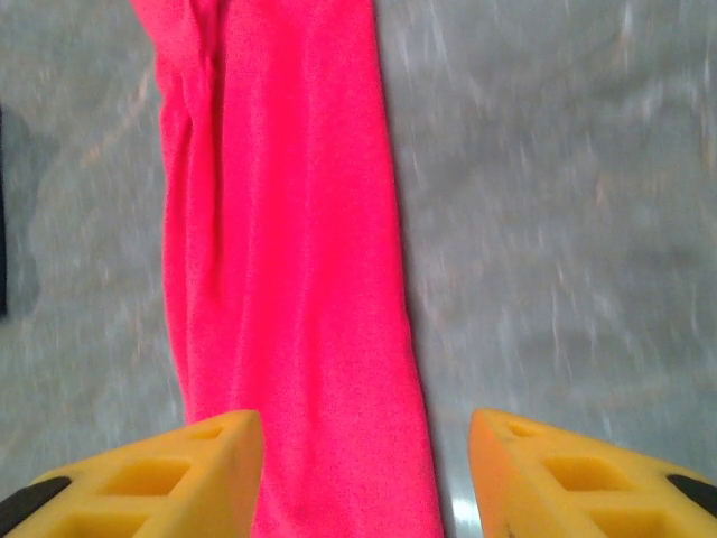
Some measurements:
Pixel (457, 396) — depth?
173 millimetres.

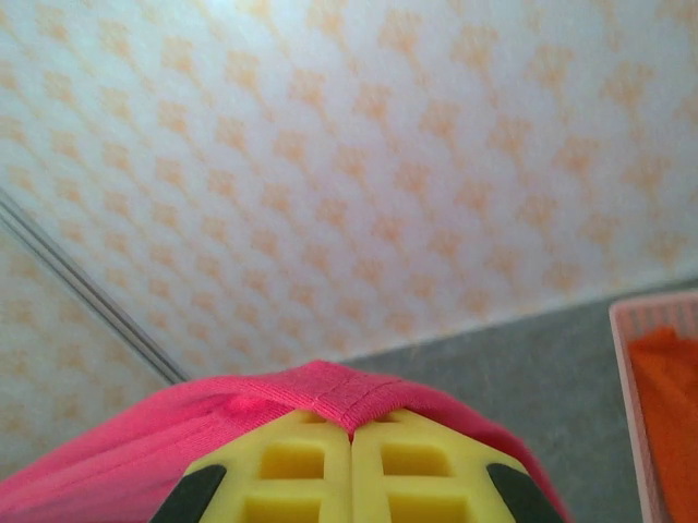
Pixel (633, 478) — depth?
435 millimetres.

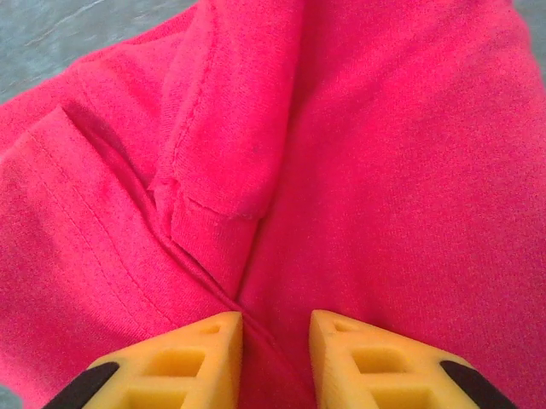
Pixel (399, 33) — depth?
95 millimetres.

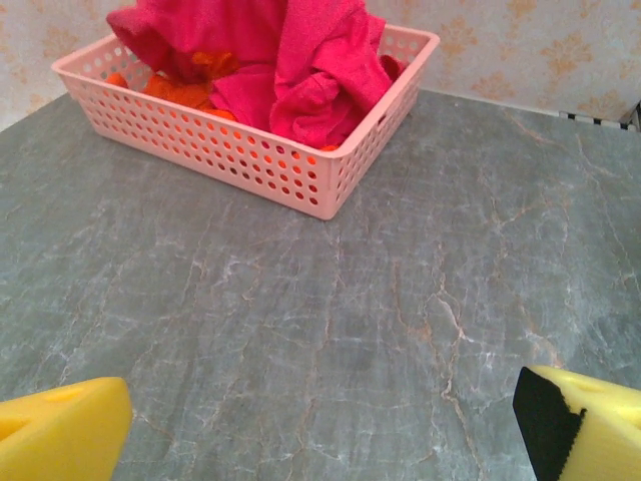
Pixel (363, 365) — depth?
273 millimetres.

